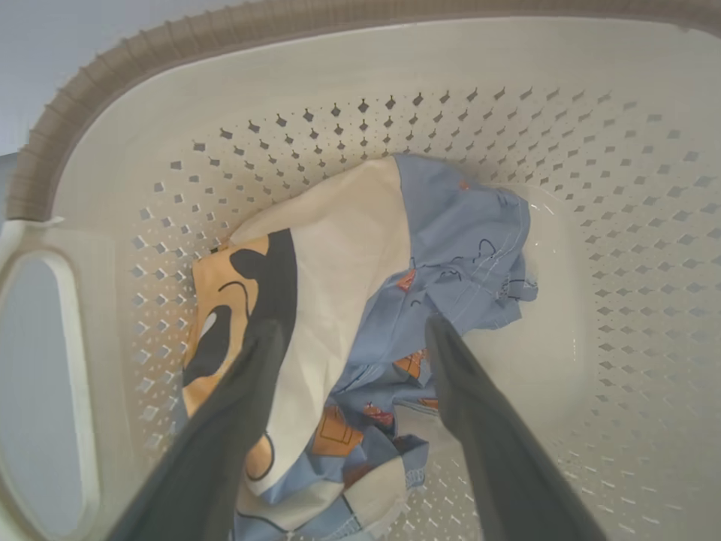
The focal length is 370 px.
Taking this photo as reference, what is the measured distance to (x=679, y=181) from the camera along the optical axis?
18.0 centimetres

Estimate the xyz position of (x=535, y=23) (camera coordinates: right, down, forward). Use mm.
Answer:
(68, -96, 143)

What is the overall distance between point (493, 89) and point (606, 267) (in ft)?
0.452

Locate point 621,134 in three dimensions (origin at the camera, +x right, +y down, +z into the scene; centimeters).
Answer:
(13.5, -7.1, 18.9)

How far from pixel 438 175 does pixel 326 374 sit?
0.125 meters

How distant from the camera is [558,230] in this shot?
0.250m

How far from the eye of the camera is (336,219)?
18.9cm

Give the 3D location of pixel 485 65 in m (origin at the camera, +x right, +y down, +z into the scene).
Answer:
(0.054, -0.089, 0.162)

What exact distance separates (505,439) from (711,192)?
0.188 meters

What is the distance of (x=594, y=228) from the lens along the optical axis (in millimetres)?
232

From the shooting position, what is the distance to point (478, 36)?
14.6cm

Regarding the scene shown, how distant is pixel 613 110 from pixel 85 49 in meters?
0.259

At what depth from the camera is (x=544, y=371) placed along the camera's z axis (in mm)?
251

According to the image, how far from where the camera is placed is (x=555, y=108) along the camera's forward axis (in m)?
0.189

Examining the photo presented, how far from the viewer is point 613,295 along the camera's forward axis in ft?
0.754

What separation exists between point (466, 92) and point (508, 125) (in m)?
0.039

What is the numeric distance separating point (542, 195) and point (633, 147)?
6.2 cm

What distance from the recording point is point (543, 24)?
0.472ft

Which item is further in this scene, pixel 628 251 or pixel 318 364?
pixel 628 251

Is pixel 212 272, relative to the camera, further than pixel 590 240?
No
